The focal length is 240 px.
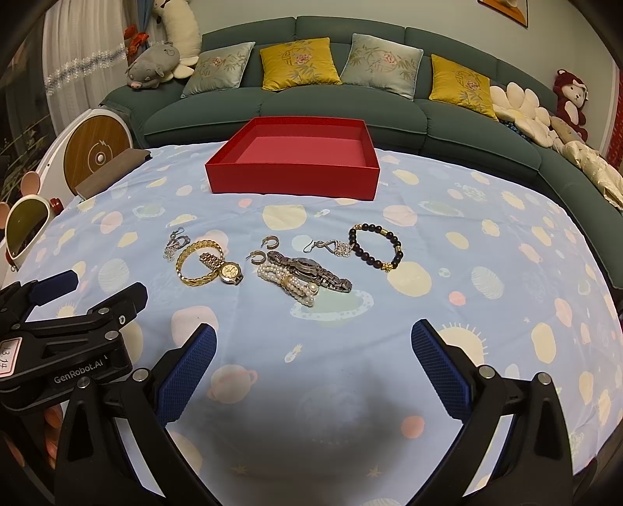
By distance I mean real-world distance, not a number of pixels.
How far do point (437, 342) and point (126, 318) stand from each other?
0.158 metres

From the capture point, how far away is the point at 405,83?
965 millimetres

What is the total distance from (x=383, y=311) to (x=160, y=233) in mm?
288

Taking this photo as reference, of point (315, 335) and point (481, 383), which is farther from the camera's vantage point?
point (315, 335)

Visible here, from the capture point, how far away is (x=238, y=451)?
0.121 metres

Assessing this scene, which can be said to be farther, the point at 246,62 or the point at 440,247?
the point at 246,62

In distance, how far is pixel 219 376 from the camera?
0.161 metres

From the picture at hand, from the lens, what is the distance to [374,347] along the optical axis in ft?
0.592

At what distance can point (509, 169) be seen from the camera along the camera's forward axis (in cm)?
78.5

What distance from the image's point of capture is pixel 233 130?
3.021 feet

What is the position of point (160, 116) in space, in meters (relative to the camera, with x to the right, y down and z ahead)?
(-0.794, -0.717, 0.921)

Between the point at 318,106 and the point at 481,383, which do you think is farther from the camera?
the point at 318,106

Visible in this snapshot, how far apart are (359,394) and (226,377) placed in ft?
0.339

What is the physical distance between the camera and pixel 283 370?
168mm

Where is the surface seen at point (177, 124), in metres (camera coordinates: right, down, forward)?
(-0.655, -0.623, 0.912)

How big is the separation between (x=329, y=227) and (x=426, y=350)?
20.5 cm

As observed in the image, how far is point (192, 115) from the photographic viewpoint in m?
0.898
